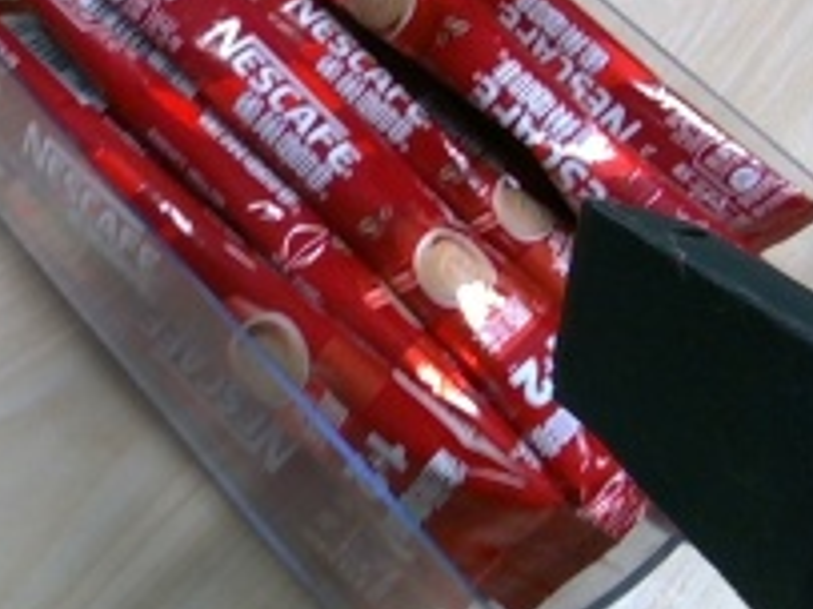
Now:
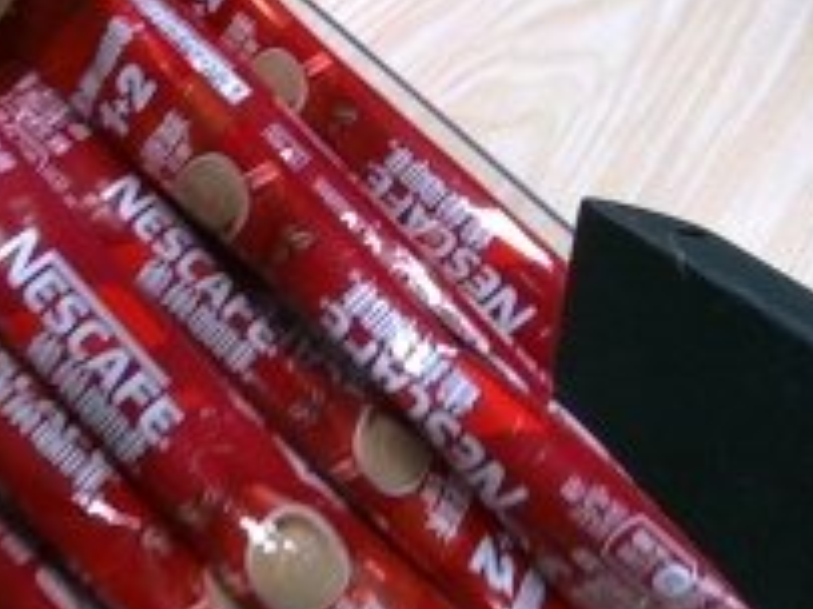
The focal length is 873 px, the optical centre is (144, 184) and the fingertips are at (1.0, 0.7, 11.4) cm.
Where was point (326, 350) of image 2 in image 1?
[472, 124]
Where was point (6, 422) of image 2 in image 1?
[222, 150]
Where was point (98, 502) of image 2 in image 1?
[294, 214]
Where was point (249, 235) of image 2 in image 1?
[412, 31]
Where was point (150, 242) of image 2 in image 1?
[324, 42]
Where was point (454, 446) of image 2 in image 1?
[581, 190]
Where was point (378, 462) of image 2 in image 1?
[512, 217]
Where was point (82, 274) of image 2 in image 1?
[276, 52]
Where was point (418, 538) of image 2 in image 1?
[546, 274]
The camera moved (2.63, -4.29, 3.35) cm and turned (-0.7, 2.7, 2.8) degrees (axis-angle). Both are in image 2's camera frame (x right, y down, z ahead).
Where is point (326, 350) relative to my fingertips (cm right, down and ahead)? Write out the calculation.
Match in image 1: (472, 124)
Lens distortion: small
Without the rotation = (472, 124) rotated by (0.7, -2.7, -2.8) degrees = (423, 100)
Disparity in y = 100 - 350 = -250 px
Pixels from centre = 100 - 184 = -84 px
Depth = (focal length * move down - pixels from centre * move ahead) / disparity = (873 * (-4.29) - (-84) * 3.35) / (-250) = (-3745.17 - (-281.4)) / (-250) = -3463.77 / (-250) = 13.9 cm
Right of the camera = (x - centre x) * depth / focal length = (326 - 144) * 13.9 / 873 = 2.9 cm
Down from the camera = (y - centre y) * depth / focal length = (350 - 184) * 13.9 / 873 = 2.6 cm
From the fingertips = (right, down, depth) - fingertips = (2.9, 2.6, 13.9) - (1.0, 0.7, 11.4) = (1.9, 1.9, 2.5) cm
Between the fingers? no
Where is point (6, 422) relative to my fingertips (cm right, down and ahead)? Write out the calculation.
Match in image 1: (222, 150)
Lens distortion: small
Without the rotation = (222, 150) rotated by (0.7, -2.7, -2.8) degrees = (179, 137)
Disparity in y = 137 - 422 = -285 px
Pixels from centre = 137 - 184 = -47 px
Depth = (focal length * move down - pixels from centre * move ahead) / disparity = (873 * (-4.29) - (-47) * 3.35) / (-285) = (-3745.17 - (-157.45)) / (-285) = -3587.72 / (-285) = 12.6 cm
Right of the camera = (x - centre x) * depth / focal length = (6 - 144) * 12.6 / 873 = -2.0 cm
Down from the camera = (y - centre y) * depth / focal length = (422 - 184) * 12.6 / 873 = 3.4 cm
From the fingertips = (right, down, depth) - fingertips = (-2.0, 3.4, 12.6) - (1.0, 0.7, 11.4) = (-3.0, 2.7, 1.2) cm
Between the fingers? no
